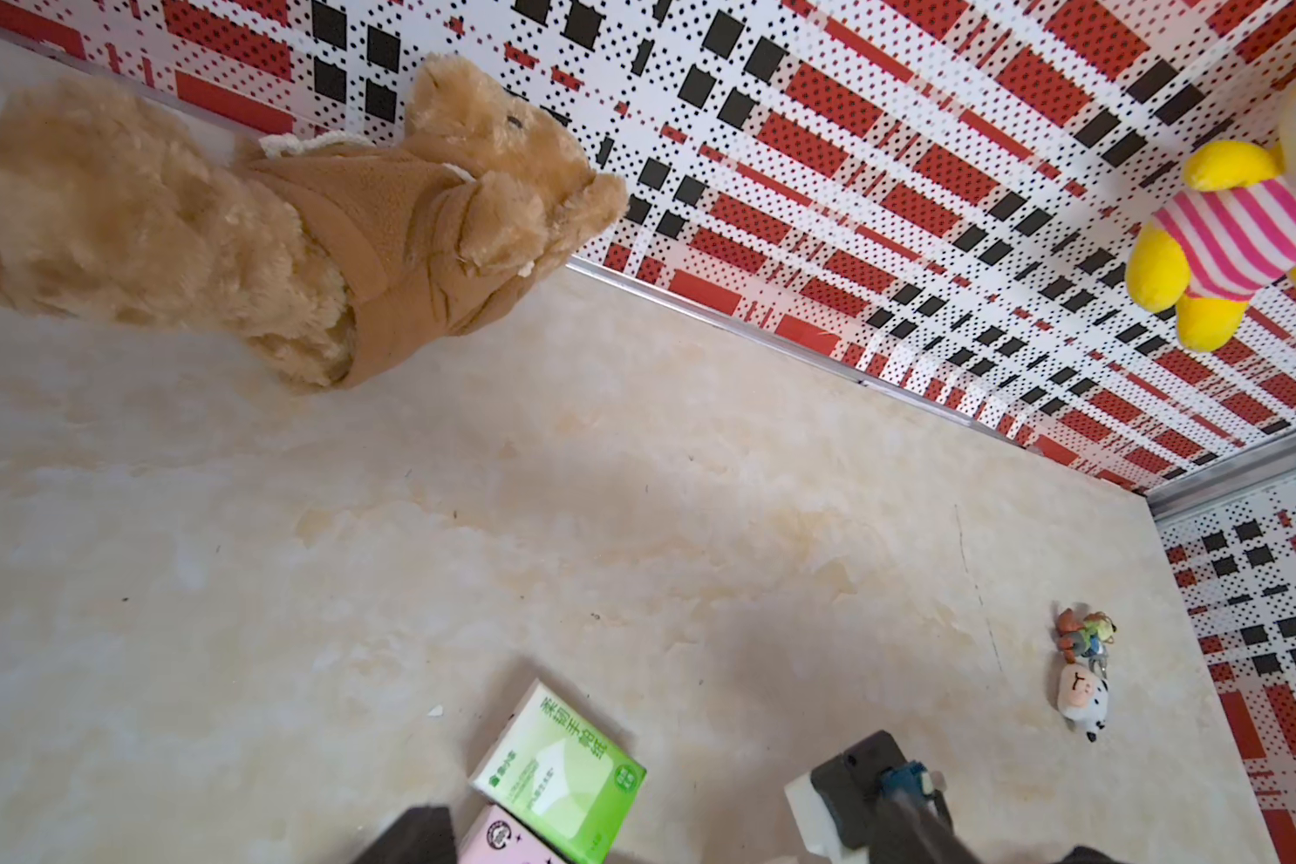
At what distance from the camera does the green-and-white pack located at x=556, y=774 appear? Approx. 28.6cm
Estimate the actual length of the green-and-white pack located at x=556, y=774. Approx. 7.3cm
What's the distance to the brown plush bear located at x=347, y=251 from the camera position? Approx. 26.3cm
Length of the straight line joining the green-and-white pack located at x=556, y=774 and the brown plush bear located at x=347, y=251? Approx. 24.8cm
